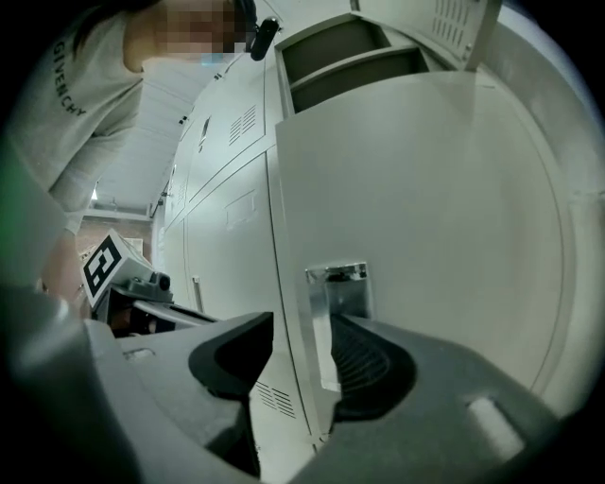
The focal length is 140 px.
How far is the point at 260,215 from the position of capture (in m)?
0.163

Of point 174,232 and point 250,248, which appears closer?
point 250,248

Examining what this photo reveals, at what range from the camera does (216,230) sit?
213mm

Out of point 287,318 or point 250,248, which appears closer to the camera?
point 287,318

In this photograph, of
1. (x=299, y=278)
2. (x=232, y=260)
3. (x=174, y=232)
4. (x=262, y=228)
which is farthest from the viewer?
(x=174, y=232)

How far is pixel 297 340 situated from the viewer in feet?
0.429

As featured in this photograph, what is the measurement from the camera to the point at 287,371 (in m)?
0.135

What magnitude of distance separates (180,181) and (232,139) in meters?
0.340

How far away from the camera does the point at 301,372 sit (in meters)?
0.126

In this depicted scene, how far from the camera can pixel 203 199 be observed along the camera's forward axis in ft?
0.829

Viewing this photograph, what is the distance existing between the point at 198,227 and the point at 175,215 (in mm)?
240

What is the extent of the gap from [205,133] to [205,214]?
0.301 meters

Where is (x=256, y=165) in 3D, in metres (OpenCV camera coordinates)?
(-0.063, -0.103, 0.174)

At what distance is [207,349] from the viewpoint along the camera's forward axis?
41 mm

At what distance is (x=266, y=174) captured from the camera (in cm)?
16.4

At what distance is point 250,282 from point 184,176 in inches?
18.08

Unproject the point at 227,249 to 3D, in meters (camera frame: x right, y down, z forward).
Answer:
(-0.111, 0.010, 0.194)
